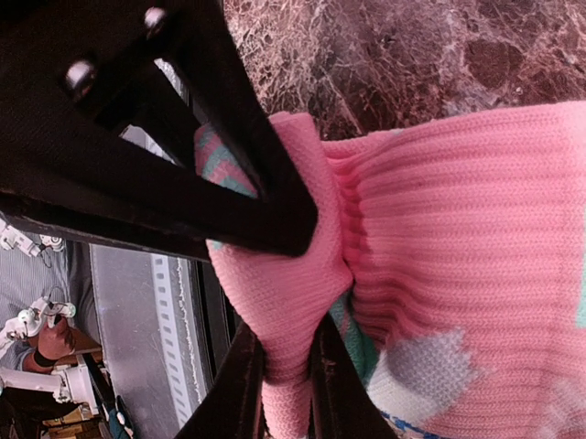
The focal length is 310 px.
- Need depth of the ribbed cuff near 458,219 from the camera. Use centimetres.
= 6.0
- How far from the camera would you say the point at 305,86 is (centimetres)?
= 12.1
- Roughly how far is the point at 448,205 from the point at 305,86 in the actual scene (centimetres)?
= 8.4
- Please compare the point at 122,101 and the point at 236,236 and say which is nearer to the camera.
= point at 236,236
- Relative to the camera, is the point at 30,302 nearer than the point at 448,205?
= No.
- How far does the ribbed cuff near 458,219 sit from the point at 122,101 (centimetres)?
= 9.7
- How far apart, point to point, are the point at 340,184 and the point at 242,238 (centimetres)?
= 3.4
